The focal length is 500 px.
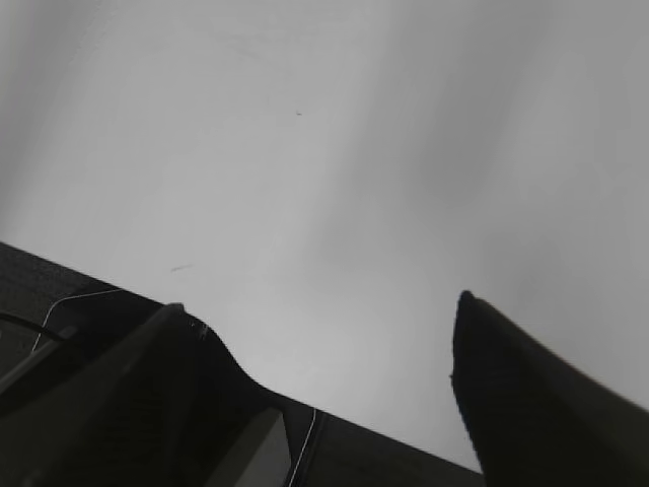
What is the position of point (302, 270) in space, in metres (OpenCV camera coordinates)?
(-0.015, 0.028, 0.308)

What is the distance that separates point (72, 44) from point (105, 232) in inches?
4.96

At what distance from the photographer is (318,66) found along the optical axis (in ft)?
1.033

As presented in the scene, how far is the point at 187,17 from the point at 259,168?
10.9cm

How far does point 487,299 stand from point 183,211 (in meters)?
0.195

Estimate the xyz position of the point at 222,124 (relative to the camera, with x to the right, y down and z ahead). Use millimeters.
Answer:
(-66, -64, 317)

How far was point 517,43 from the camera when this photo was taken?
308 millimetres

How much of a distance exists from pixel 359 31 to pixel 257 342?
8.03 inches

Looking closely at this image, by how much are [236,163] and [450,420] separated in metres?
0.203

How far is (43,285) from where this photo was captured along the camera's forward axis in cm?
107.4

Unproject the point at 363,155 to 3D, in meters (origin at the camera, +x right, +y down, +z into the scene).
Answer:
(0.023, -0.043, 0.310)

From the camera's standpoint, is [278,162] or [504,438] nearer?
[504,438]

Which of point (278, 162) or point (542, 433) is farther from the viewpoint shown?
point (278, 162)

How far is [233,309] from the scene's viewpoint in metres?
0.309

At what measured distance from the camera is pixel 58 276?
1055 millimetres

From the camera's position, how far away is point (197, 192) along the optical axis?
31.5 centimetres

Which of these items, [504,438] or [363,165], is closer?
[504,438]

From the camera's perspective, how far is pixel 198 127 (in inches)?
12.52

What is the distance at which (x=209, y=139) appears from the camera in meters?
0.317

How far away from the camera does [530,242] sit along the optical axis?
0.300m

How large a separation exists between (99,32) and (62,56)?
2.9 centimetres
